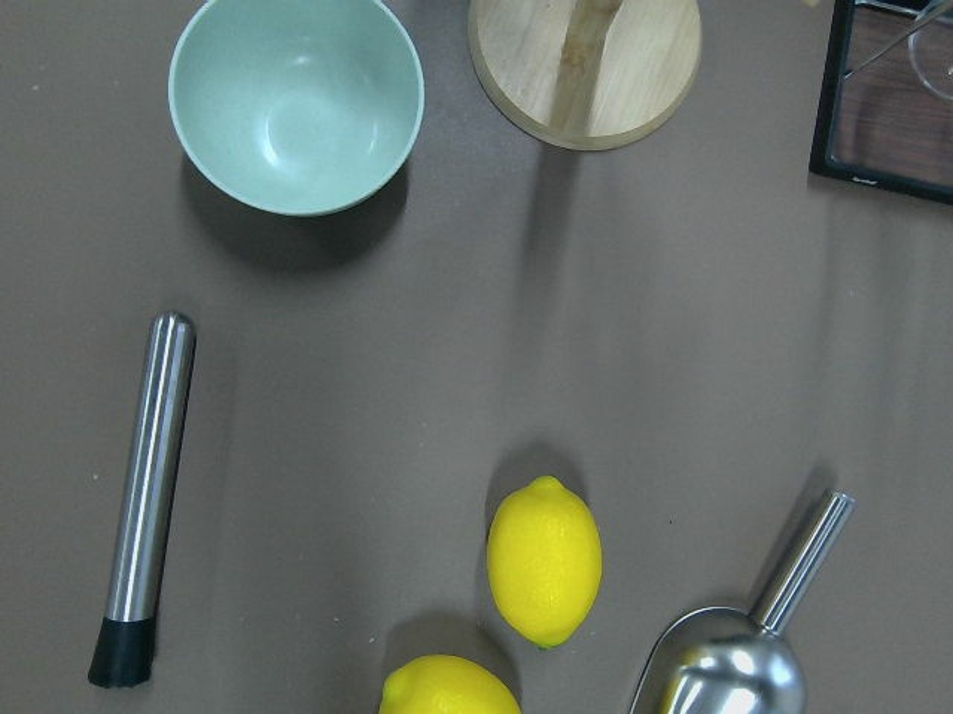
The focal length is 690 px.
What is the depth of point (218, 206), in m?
0.416
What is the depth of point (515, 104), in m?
0.427
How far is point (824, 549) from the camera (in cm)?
41.5
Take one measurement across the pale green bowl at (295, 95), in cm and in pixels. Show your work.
Actual span ≈ 13.2 cm
Opposite edges: (170, 107), (422, 107)
Apparent span = 422 - 170 = 252 px
